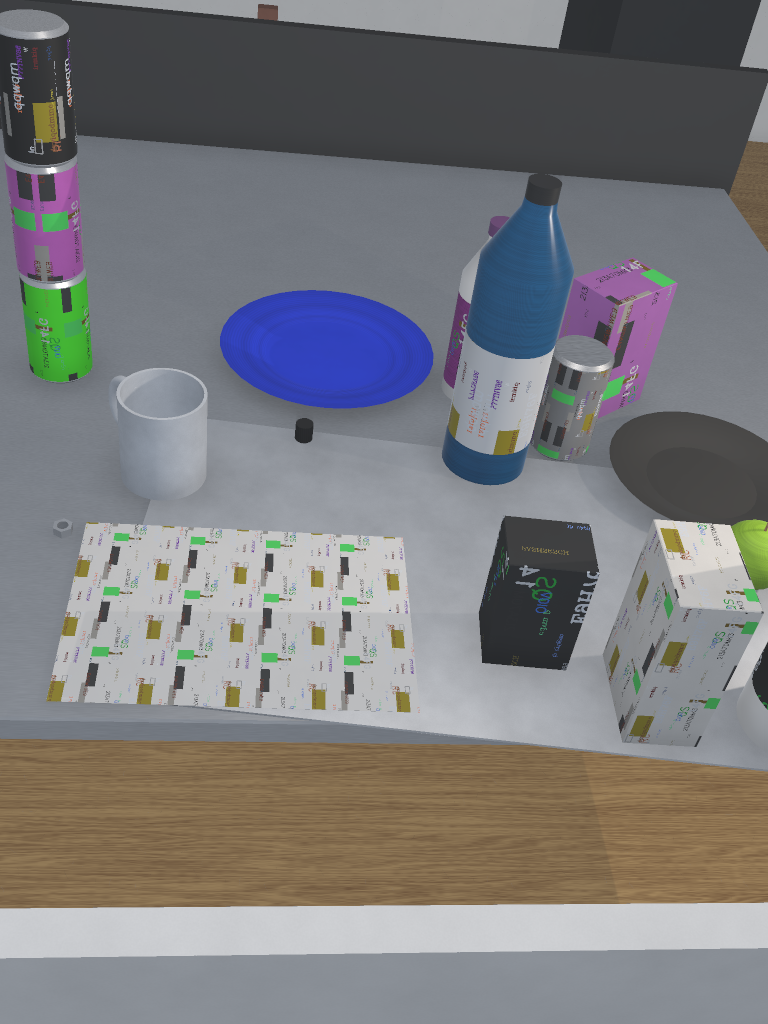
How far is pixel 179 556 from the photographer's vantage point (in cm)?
98.9

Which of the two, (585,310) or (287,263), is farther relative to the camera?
(287,263)

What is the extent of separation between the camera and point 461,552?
3.405 ft

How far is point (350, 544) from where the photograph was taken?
102.8cm

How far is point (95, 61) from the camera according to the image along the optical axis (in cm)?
157.1

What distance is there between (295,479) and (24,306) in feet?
1.10

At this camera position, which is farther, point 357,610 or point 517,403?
point 517,403

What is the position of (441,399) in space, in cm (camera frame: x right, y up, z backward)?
(6.5, 12.7, -123.0)

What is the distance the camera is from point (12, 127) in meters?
0.98

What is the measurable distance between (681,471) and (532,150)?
0.76 meters

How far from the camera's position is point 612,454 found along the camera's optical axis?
1151 mm

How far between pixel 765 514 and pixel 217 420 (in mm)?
579

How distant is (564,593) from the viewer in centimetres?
87.7

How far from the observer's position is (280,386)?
119.2cm

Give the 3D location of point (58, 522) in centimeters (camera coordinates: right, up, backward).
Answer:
(-29.8, -1.0, -99.5)

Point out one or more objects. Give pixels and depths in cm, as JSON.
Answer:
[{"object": "box", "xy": [679, 632], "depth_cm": 80.0}]

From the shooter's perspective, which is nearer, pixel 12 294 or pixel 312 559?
pixel 312 559

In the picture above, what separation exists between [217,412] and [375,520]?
230 millimetres
